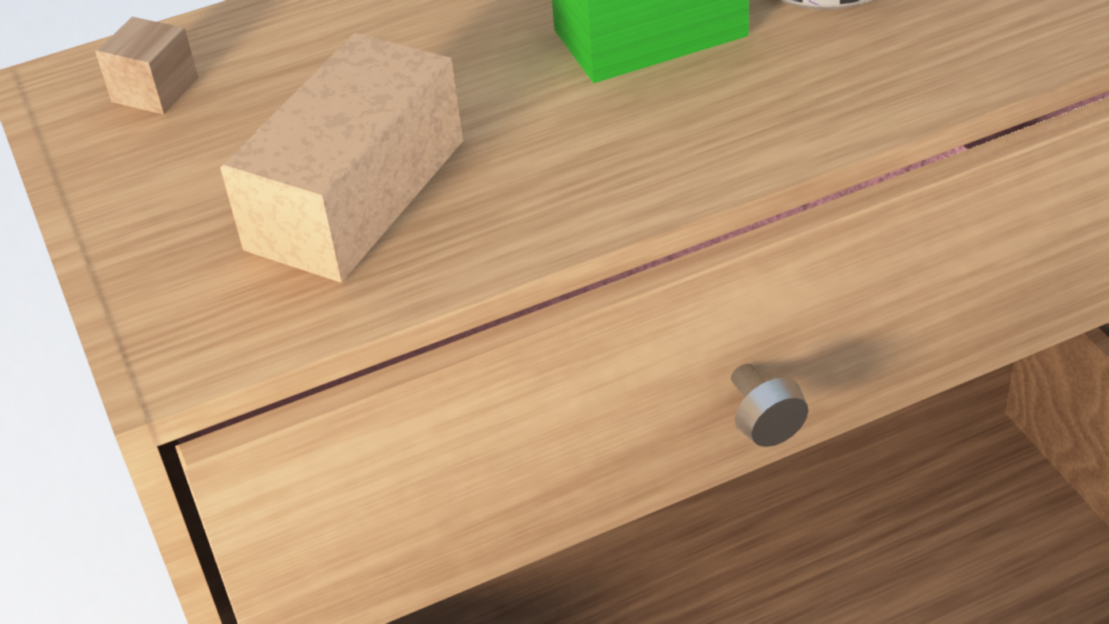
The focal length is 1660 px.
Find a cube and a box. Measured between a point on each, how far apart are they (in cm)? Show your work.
Cube: pixel (147, 65), depth ≈ 63.0 cm
Box: pixel (344, 156), depth ≈ 55.7 cm
Offset across the image ≈ 9.3 cm
Depth offset = 63.0 − 55.7 = 7.3 cm
Distance = √(offset across the image² + depth offset²) = √(9.3² + 7.3²) = 11.8 cm
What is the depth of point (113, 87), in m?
0.648
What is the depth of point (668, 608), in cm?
78.5
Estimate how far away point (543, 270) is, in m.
0.568
